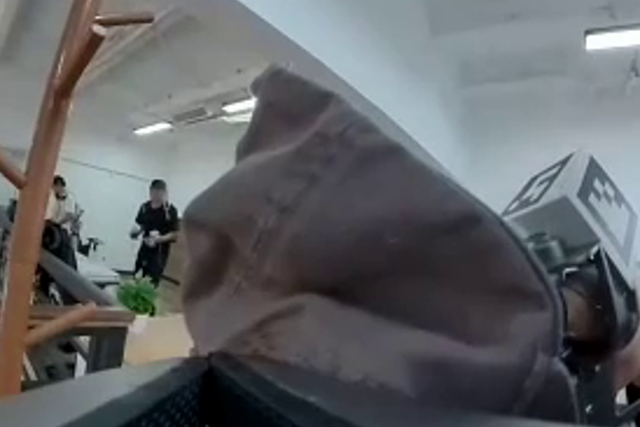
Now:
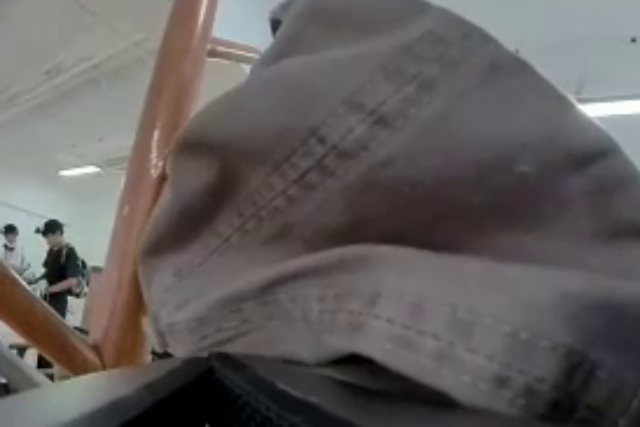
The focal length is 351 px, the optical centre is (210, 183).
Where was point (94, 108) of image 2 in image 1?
[159, 67]
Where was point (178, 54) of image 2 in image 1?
[79, 31]
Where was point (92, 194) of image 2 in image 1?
[167, 149]
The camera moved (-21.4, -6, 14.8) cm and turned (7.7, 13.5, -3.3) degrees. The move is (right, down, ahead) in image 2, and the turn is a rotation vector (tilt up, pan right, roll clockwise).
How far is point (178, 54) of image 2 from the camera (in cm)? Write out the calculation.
Same point in image 1: (79, 31)
Lens distortion: too large to triangulate
Estimated depth ≈ 21.1 cm
